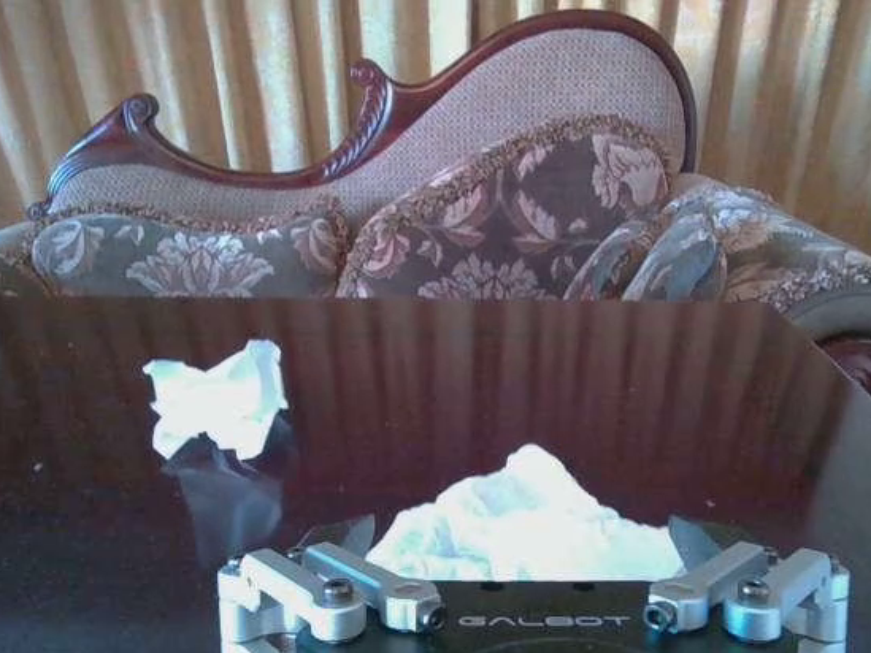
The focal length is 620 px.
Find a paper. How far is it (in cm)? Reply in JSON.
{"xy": [230, 403], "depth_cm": 29.0}
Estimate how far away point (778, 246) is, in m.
0.97
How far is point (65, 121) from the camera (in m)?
2.00
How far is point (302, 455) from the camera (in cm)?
31.3
